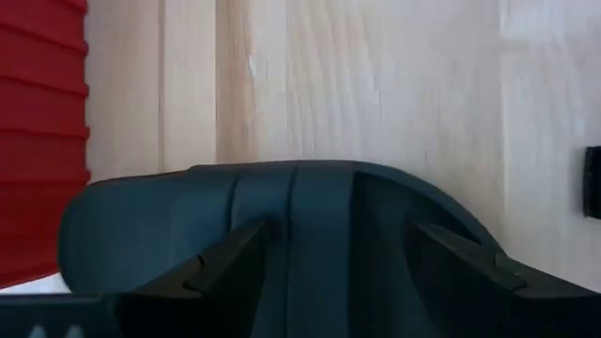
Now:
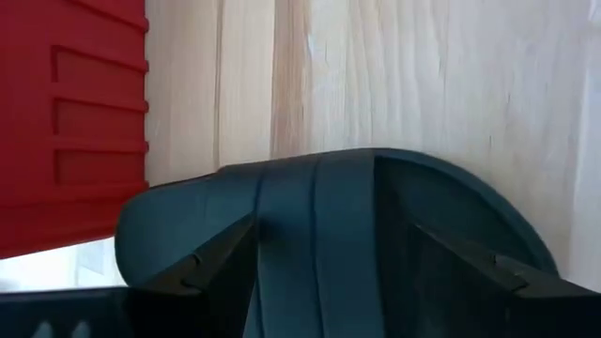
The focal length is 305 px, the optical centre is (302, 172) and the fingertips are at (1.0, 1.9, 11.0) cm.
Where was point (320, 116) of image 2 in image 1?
[264, 130]
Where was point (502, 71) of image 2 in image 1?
[431, 85]
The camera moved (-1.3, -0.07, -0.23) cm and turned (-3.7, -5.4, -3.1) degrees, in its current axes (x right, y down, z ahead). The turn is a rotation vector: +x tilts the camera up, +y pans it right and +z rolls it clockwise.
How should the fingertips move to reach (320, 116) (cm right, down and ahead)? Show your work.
Same point in image 1: (264, 130)
Lens distortion: small
With the camera's turn undone = (264, 130) rotated by (3.7, 5.4, 3.1) degrees = (296, 109)
Disparity in x = 296 - 320 = -24 px
Pixels from centre = 296 - 302 = -6 px
Depth = (focal length * move right - pixels from centre * move ahead) / disparity = (305 * (-1.3) - (-6) * (-0.23)) / (-24) = (-396.5 - 1.38) / (-24) = -397.88 / (-24) = 16.6 cm
Right of the camera = (x - centre x) * depth / focal length = (320 - 302) * 16.6 / 305 = 1.0 cm
Down from the camera = (y - centre y) * depth / focal length = (116 - 172) * 16.6 / 305 = -3.0 cm
From the fingertips = (right, down, depth) - fingertips = (1.0, -3.0, 16.6) - (1.0, 1.9, 11.0) = (0.0, -4.9, 5.6) cm
If I closed now, would that point be between the fingertips? no
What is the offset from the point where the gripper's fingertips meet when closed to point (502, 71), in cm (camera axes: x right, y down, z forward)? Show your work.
Same point in image 1: (431, 85)
Lens distortion: small
With the camera's turn undone = (431, 85) rotated by (3.7, 5.4, 3.1) degrees = (475, 67)
Disparity in x = 475 - 502 = -27 px
Pixels from centre = 475 - 302 = 173 px
Depth = (focal length * move right - pixels from centre * move ahead) / disparity = (305 * (-1.3) - 173 * (-0.23)) / (-27) = (-396.5 - (-39.79)) / (-27) = -356.71 / (-27) = 13.2 cm
Right of the camera = (x - centre x) * depth / focal length = (502 - 302) * 13.2 / 305 = 8.7 cm
Down from the camera = (y - centre y) * depth / focal length = (71 - 172) * 13.2 / 305 = -4.4 cm
From the fingertips = (right, down, depth) - fingertips = (8.7, -4.4, 13.2) - (1.0, 1.9, 11.0) = (7.7, -6.3, 2.2) cm
If I closed now, would that point be between the fingertips? no
